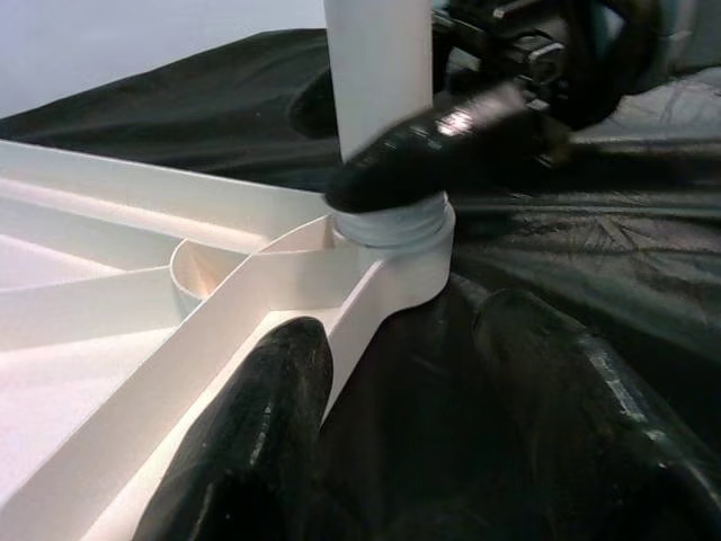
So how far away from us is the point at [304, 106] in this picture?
21.2 cm
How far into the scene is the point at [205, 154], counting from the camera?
33.0 cm
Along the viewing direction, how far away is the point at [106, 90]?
47.1 cm
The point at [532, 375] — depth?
7.9 cm
